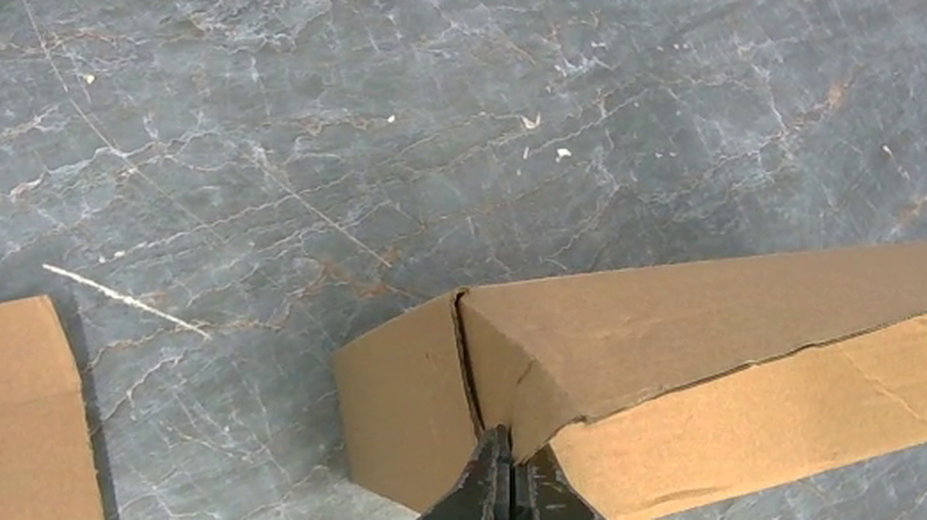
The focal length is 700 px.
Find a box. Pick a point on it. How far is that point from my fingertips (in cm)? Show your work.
Where the fingertips would meet: at (513, 449), depth ≈ 14.9 cm
Box: at (693, 384), depth ≈ 13.3 cm
Ahead = object depth − fingertip depth = 13.3 − 14.9 = -1.6 cm
Right of the fingertips ≈ 3.5 cm
Down from the fingertips ≈ -1.5 cm
Total distance = √(ahead² + right² + down²) = √((-1.6)² + 3.5² + (-1.5)²) = 4.1 cm
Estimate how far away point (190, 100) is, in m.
0.315
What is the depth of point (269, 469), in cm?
30.7
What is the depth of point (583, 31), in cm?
40.8
